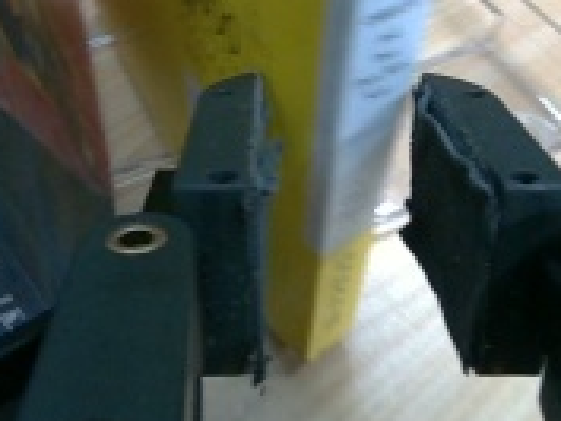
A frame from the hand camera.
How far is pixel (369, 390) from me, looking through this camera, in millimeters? 150
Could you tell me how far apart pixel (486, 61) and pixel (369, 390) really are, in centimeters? 11.3
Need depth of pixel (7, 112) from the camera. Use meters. 0.096
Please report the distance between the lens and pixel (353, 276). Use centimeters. 12.4
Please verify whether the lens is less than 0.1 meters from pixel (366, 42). Yes.
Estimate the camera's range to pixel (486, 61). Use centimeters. 20.9
